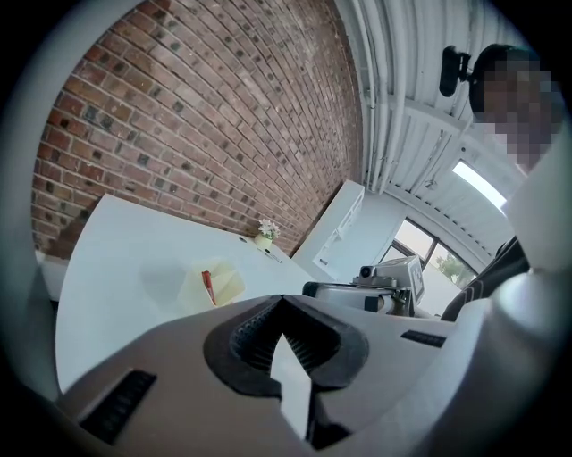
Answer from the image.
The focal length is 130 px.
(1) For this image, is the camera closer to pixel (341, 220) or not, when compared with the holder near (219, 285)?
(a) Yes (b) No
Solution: b
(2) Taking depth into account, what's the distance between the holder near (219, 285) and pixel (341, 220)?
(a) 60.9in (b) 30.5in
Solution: a
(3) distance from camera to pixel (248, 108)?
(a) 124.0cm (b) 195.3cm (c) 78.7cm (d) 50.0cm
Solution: d
